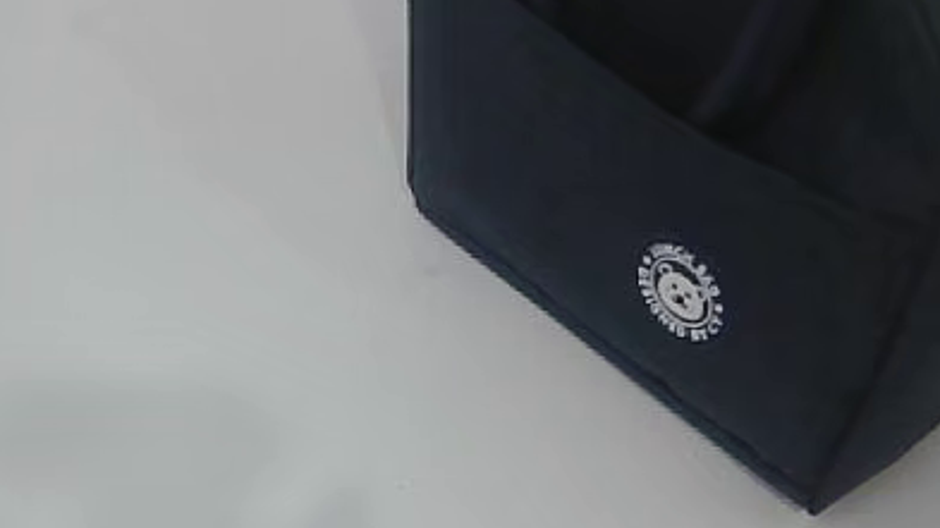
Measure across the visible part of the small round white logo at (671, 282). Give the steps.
True size ≈ 3.3 cm
Endpoints: (644, 255), (718, 329)
Apparent size = √((718 - 644)² + (329 - 255)²) = 105 px
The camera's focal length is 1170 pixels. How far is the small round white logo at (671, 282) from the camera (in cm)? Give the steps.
Distance = focal length · true size / apparent size = 1170 · 3.3 / 105 = 36.8 cm
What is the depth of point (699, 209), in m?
0.343
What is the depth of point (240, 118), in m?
0.554
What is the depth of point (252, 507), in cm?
41.6
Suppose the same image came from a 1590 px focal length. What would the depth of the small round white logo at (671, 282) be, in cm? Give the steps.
Distance = focal length · true size / apparent size = 1590 · 3.3 / 105 = 50.0 cm
